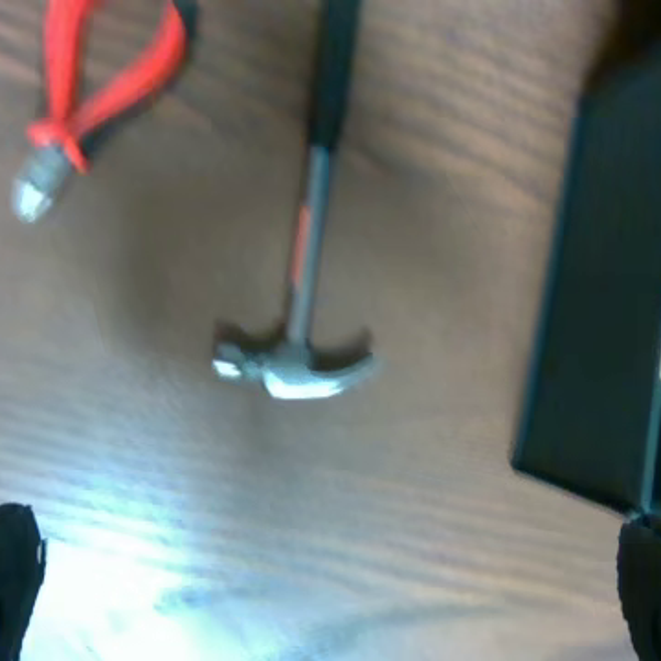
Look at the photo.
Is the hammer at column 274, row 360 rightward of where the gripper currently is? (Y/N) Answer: N.
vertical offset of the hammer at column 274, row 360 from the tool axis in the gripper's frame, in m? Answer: down 0.043
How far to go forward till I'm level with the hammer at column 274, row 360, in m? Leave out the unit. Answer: 0.137
